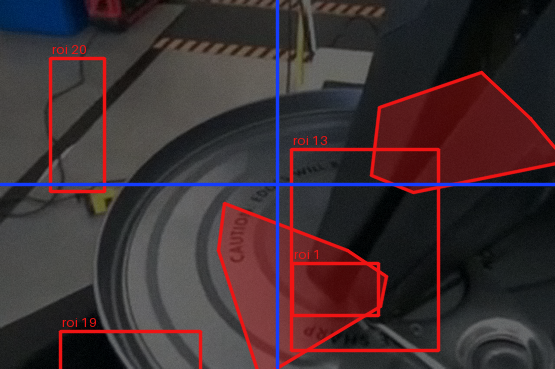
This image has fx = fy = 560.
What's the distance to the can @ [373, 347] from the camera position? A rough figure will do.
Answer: 3 inches
